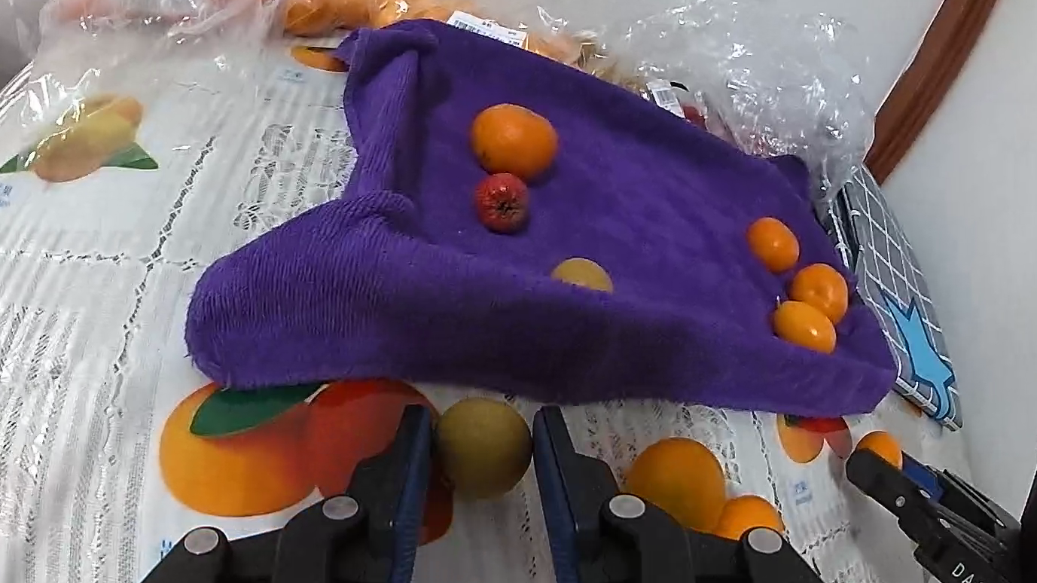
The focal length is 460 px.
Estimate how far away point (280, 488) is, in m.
0.10
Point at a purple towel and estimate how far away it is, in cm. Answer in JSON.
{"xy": [640, 246], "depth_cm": 22.7}
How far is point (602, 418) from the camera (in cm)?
15.6
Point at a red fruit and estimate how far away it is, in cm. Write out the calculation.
Pixel: (502, 203)
Opposite edges: (501, 173), (501, 233)
Apparent span = 233 - 173 = 60 px
Actual span: about 2.4 cm
Distance = focal length * actual span / apparent span = 460 * 2.4 / 60 = 18.4 cm
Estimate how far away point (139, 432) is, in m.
0.10
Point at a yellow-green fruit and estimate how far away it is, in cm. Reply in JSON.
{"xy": [483, 446], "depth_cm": 11.0}
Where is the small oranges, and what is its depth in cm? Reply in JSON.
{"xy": [802, 280], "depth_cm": 24.3}
